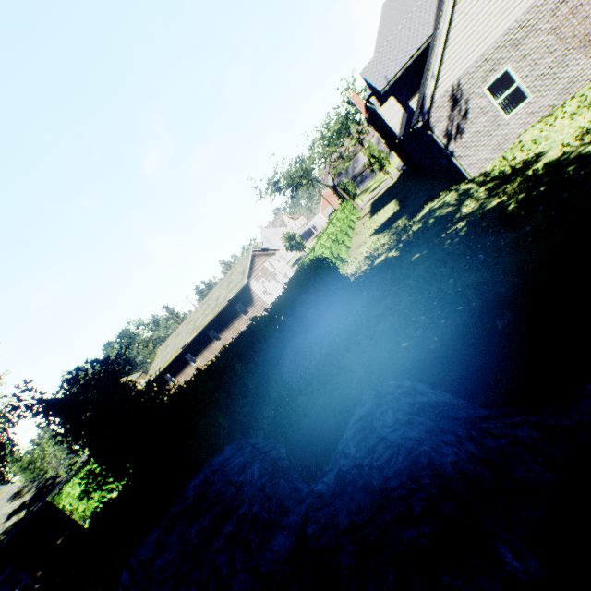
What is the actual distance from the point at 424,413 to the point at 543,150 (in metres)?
12.0

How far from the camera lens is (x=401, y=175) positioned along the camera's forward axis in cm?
3372

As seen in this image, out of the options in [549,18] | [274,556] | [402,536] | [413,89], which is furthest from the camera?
[413,89]

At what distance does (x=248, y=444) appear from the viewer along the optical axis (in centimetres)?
397

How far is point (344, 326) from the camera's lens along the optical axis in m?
11.5

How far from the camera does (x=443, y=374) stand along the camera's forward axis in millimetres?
5492

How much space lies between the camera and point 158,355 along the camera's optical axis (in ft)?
132

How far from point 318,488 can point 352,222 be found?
110 feet

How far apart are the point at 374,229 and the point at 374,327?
1432cm

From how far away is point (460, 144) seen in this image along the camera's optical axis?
1250 centimetres

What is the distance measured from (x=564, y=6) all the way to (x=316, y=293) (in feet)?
43.9

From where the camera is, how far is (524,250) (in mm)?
6488

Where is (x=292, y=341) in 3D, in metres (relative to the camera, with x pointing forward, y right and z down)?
(13.62, -0.15, 2.11)

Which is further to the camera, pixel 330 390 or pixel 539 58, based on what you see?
pixel 539 58

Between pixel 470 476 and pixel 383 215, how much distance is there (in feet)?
80.1

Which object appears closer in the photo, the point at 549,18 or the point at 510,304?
the point at 510,304

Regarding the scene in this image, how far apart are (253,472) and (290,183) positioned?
4350 cm

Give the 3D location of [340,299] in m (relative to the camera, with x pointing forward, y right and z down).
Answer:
(13.48, 2.04, 0.19)

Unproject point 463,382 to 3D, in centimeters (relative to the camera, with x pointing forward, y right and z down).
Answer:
(505, 286, 149)

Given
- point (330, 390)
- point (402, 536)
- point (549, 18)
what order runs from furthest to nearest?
point (549, 18) > point (330, 390) > point (402, 536)

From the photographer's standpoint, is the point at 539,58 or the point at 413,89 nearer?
the point at 539,58

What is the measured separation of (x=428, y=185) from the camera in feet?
62.3

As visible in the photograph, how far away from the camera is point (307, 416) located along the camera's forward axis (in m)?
8.28
